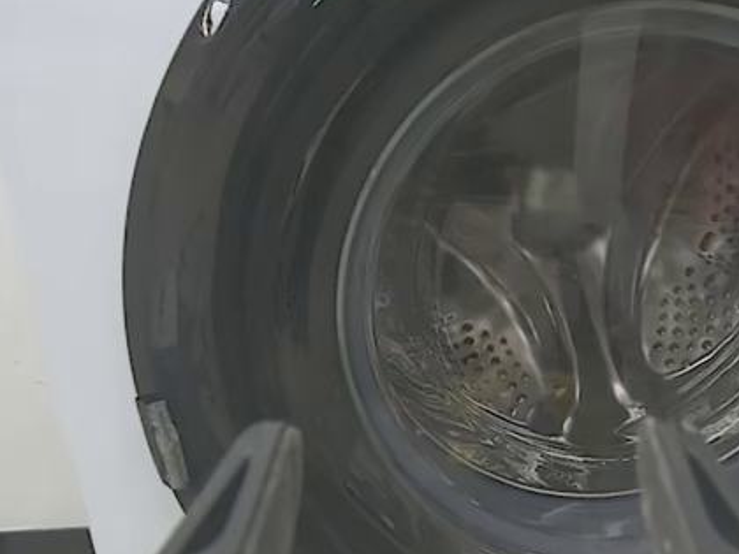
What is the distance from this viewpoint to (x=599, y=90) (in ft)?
1.407

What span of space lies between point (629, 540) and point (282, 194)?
28.1 cm

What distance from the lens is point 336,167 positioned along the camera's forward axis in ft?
1.381

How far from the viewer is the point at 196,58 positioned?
0.395 m

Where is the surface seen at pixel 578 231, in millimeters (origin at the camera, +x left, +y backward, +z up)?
(-113, -471, 25)

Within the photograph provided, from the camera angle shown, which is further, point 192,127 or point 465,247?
point 465,247

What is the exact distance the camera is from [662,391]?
499 millimetres

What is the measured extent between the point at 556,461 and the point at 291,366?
182 millimetres

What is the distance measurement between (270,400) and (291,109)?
0.462 feet

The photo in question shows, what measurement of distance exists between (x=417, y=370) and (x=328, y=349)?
0.204 ft

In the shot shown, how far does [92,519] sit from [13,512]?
0.776 m

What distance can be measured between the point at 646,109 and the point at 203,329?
242 mm

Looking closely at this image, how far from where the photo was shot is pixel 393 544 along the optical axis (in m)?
0.453

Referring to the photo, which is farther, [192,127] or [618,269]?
[618,269]

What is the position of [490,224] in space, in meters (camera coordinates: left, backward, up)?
(-0.064, -0.475, 0.028)

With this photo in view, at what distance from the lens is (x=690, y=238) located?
47.0cm

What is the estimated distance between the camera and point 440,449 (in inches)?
19.94

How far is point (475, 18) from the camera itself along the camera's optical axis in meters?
0.390

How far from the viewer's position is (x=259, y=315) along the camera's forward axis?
0.433 m

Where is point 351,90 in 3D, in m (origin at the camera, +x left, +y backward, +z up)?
(0.008, -0.403, 0.081)
